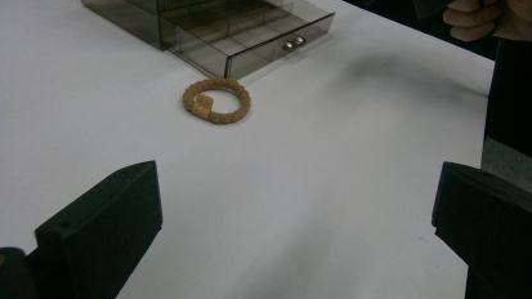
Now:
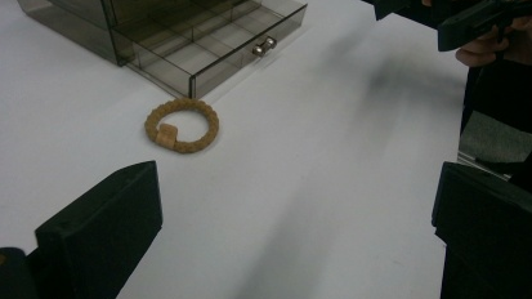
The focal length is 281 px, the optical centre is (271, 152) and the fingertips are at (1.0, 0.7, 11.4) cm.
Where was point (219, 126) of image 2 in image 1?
[251, 104]
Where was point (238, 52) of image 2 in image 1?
[271, 44]
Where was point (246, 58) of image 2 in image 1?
[277, 54]
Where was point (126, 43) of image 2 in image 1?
[171, 28]
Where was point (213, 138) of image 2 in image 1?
[245, 113]
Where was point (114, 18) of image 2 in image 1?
[163, 4]
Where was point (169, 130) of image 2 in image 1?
[205, 101]
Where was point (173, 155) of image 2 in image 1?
[207, 124]
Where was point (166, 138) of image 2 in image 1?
[202, 108]
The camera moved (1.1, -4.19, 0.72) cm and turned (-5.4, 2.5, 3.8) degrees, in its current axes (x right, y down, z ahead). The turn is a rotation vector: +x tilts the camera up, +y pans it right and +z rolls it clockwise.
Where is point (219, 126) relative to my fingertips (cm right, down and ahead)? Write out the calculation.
Same point in image 1: (251, 104)
Lens distortion: small
Corrected for the turn = (251, 104) rotated by (5.4, -2.5, -3.8) degrees = (234, 78)
Parallax in y = 78 - 126 = -48 px
Pixels from centre = 78 - 152 = -74 px
Depth = (focal length * move down - pixels from centre * move ahead) / parallax = (281 * (-4.19) - (-74) * 0.72) / (-48) = (-1177.39 - (-53.28)) / (-48) = -1124.11 / (-48) = 23.4 cm
Right of the camera = (x - centre x) * depth / focal length = (219 - 271) * 23.4 / 281 = -4.3 cm
Down from the camera = (y - centre y) * depth / focal length = (126 - 152) * 23.4 / 281 = -2.2 cm
Offset = (right, down, depth) - fingertips = (-4.3, -2.2, 23.4) - (1.0, 0.7, 11.4) = (-5.3, -2.9, 12.0) cm
Is that point where the fingertips would close? no
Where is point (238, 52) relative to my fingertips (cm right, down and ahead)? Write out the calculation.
Same point in image 1: (271, 44)
Lens distortion: small
Corrected for the turn = (271, 44) rotated by (5.4, -2.5, -3.8) degrees = (250, 13)
Parallax in y = 13 - 52 = -39 px
Pixels from centre = 13 - 152 = -139 px
Depth = (focal length * move down - pixels from centre * move ahead) / parallax = (281 * (-4.19) - (-139) * 0.72) / (-39) = (-1177.39 - (-100.08)) / (-39) = -1077.31 / (-39) = 27.6 cm
Right of the camera = (x - centre x) * depth / focal length = (238 - 271) * 27.6 / 281 = -3.2 cm
Down from the camera = (y - centre y) * depth / focal length = (52 - 152) * 27.6 / 281 = -9.8 cm
Offset = (right, down, depth) - fingertips = (-3.2, -9.8, 27.6) - (1.0, 0.7, 11.4) = (-4.2, -10.5, 16.2) cm
Is that point where the fingertips would close? no
